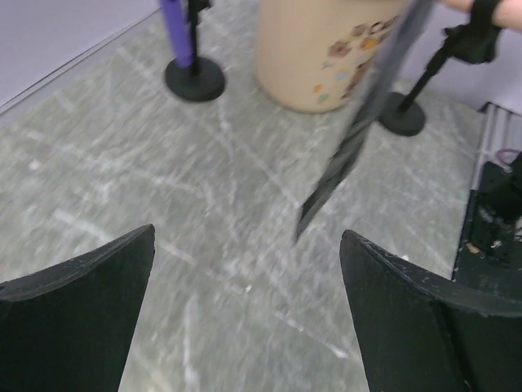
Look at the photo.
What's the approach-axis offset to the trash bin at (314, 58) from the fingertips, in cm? 39.1
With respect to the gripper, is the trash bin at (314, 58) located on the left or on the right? right
